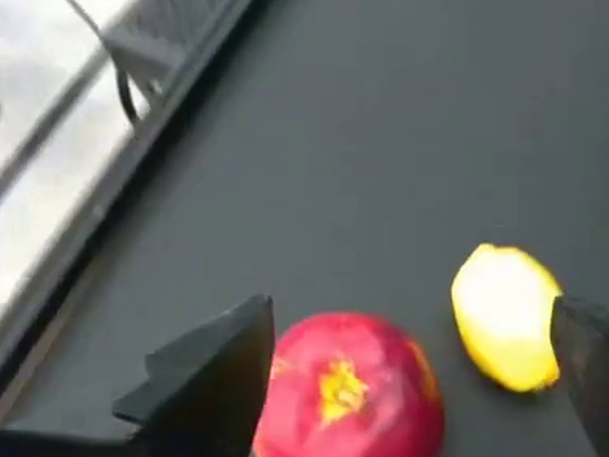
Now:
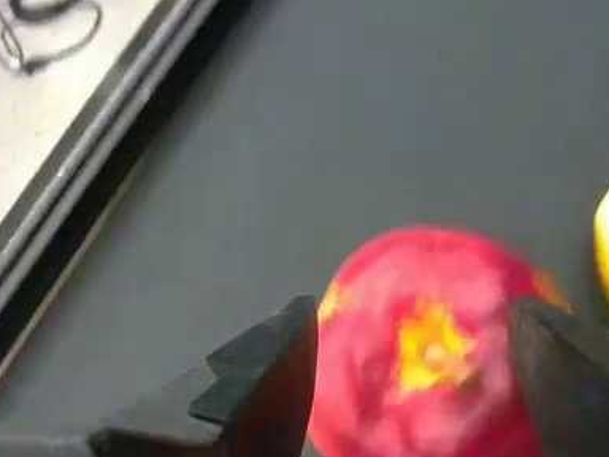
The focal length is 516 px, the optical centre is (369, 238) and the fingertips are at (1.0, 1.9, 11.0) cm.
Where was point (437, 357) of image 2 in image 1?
[345, 397]
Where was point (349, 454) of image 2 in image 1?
out of view
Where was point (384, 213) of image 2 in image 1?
[303, 303]
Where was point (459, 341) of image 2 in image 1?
[358, 385]
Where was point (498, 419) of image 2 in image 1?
[388, 432]
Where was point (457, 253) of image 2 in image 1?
[354, 328]
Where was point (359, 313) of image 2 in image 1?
[293, 373]
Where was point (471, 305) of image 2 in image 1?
[364, 362]
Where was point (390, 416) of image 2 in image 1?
[318, 438]
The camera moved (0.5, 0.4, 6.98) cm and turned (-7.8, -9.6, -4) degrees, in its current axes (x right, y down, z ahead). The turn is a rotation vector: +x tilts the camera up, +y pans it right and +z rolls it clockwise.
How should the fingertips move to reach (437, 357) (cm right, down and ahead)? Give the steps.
Match in image 1: (345, 397)
Lens distortion: small
With the camera's turn undone = (345, 397) rotated by (7.8, 9.6, 4) degrees = (423, 324)
Shift in y = 324 - 357 = -33 px
Pixels from centre = 324 - 238 = 86 px
Depth = (focal length * move down - pixels from centre * move ahead) / shift = (516 * 0.4 - 86 * 6.98) / (-33) = (206.4 - 600.28) / (-33) = -393.88 / (-33) = 11.9 cm
Right of the camera = (x - centre x) * depth / focal length = (437 - 369) * 11.9 / 516 = 1.6 cm
Down from the camera = (y - centre y) * depth / focal length = (357 - 238) * 11.9 / 516 = 2.7 cm
From the fingertips = (right, down, depth) - fingertips = (1.6, 2.7, 11.9) - (1.0, 1.9, 11.0) = (0.6, 0.8, 0.9) cm
If I closed now, would that point be between the fingertips? maybe
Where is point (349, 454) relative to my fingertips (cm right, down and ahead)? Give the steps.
Match in image 1: out of view, so can't triangulate
Depth: about 11.8 cm
Right of the camera = (x - centre x) * depth / focal length = (349 - 369) * 11.8 / 516 = -0.5 cm
Down from the camera = (y - centre y) * depth / focal length = (454 - 238) * 11.8 / 516 = 4.9 cm
From the fingertips = (right, down, depth) - fingertips = (-0.5, 4.9, 11.8) - (1.0, 1.9, 11.0) = (-1.5, 3.0, 0.8) cm
If I closed now, would that point be between the fingertips? no
